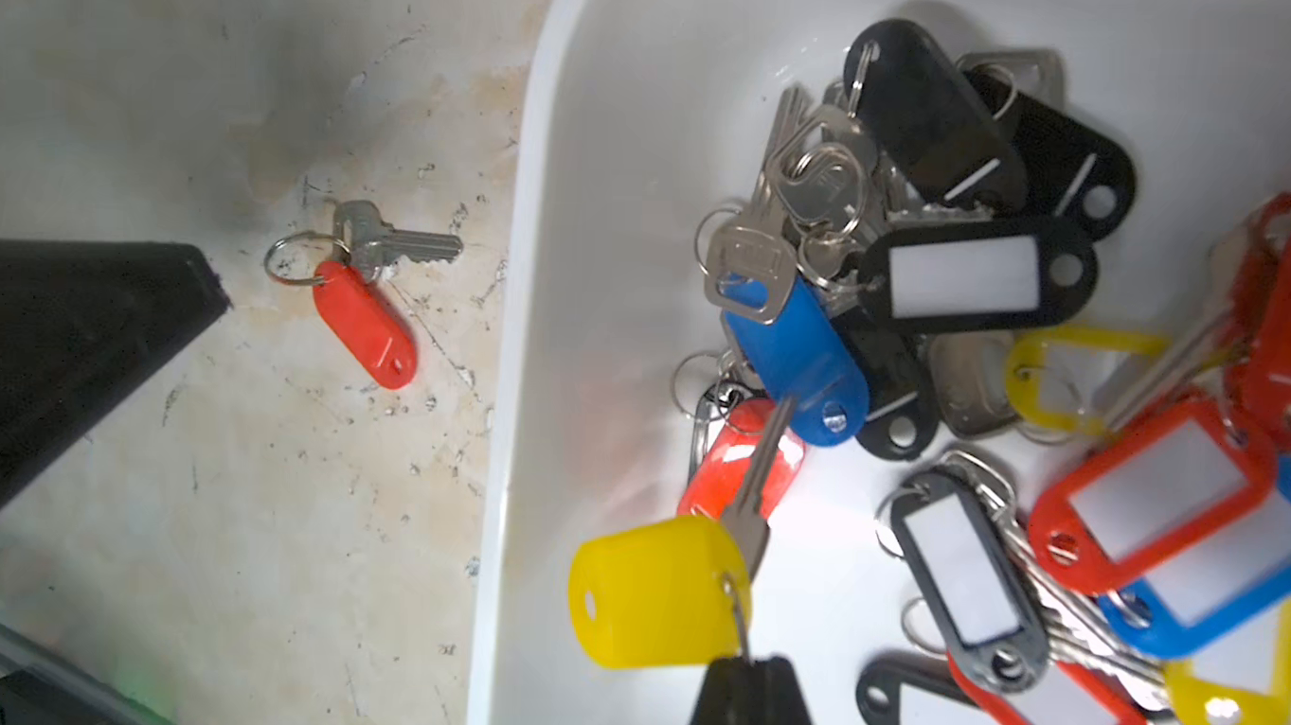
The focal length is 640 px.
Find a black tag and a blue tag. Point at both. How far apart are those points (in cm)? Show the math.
Black tag: pixel (945, 141), depth ~ 13.2 cm
Blue tag: pixel (1262, 559), depth ~ 12.3 cm
Offset across the image ~ 9.8 cm
Depth offset = 13.2 - 12.3 = 0.9 cm
Straight-line distance = sqrt(offset across the image**2 + depth offset**2) = sqrt(9.8**2 + 0.9**2) = 9.8 cm
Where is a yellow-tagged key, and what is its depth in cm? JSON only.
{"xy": [1229, 685], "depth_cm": 13.3}
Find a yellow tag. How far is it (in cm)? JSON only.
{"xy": [1034, 374], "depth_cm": 14.2}
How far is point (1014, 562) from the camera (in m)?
0.147
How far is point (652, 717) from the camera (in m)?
0.188
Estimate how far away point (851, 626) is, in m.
0.166
